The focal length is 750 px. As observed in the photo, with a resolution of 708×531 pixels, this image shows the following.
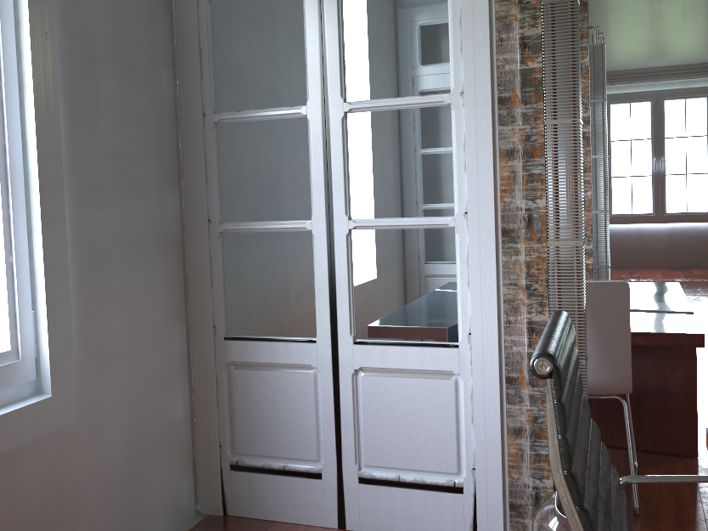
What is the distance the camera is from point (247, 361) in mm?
2984

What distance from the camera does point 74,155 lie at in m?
2.44

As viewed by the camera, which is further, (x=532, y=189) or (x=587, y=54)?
(x=587, y=54)

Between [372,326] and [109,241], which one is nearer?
[109,241]

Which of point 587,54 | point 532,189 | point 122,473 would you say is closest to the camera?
point 532,189

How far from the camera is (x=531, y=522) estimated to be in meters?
2.63

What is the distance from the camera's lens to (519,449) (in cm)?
262

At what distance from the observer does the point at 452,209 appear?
2.66 metres

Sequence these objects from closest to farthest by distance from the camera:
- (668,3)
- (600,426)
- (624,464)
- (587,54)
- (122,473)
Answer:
(122,473) < (624,464) < (600,426) < (587,54) < (668,3)

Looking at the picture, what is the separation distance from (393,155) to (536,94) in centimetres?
54

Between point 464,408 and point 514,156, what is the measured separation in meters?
0.90

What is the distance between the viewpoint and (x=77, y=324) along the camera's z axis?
8.08 ft

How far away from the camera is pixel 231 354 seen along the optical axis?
301 centimetres

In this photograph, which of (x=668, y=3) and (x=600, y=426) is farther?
(x=668, y=3)

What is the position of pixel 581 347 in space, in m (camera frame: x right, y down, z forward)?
(0.75, 0.27, 2.49)

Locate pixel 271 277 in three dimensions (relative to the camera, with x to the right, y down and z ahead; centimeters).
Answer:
(-32, 5, 293)

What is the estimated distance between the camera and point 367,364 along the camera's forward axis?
9.22 ft

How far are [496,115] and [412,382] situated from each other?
3.29ft

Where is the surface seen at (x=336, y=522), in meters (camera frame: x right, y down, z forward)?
(-0.07, 0.98, 2.92)

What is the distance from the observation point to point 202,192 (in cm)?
297

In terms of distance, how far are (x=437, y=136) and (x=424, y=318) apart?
0.65m

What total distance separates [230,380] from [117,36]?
4.52 ft

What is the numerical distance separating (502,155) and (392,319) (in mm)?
719
